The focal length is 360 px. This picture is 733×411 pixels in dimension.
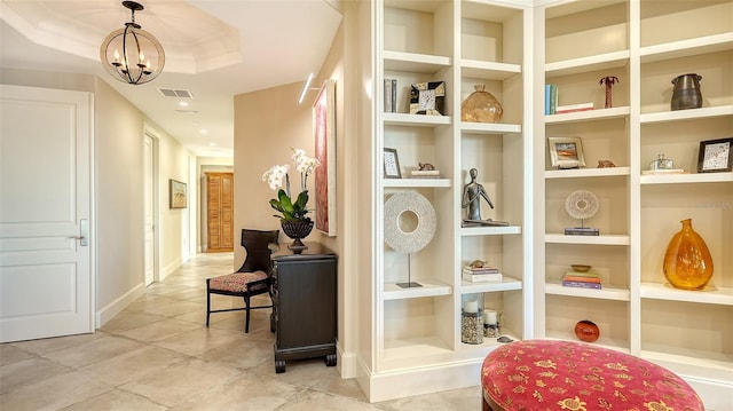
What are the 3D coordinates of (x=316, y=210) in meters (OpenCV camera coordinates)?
(-0.48, 0.04, 3.53)

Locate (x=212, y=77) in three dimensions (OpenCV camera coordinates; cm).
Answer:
(-162, -135, 382)

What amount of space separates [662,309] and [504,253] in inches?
41.2

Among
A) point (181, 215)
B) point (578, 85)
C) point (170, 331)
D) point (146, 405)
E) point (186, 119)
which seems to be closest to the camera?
point (146, 405)

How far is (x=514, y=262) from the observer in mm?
2623

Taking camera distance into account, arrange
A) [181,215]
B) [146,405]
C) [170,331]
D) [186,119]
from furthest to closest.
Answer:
[181,215] > [186,119] > [170,331] > [146,405]

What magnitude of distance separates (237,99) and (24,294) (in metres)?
2.89

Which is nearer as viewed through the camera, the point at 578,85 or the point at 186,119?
the point at 578,85

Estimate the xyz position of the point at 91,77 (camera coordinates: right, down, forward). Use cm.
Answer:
(-281, -131, 370)

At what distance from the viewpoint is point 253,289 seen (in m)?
3.71

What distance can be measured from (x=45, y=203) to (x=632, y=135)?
4909mm

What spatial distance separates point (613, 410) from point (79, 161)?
14.7ft

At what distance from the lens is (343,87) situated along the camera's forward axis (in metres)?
2.71

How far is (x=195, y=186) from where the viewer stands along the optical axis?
9.25 meters

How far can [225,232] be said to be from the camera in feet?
32.2

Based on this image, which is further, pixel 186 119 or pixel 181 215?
pixel 181 215

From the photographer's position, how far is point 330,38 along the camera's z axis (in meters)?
3.02

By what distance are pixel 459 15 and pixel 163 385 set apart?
321 centimetres

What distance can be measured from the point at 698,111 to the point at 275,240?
12.4 feet

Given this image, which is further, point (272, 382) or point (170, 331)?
point (170, 331)

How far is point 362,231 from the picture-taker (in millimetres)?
2502

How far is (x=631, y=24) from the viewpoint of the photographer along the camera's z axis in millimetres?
2326

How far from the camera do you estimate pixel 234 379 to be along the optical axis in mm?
2580
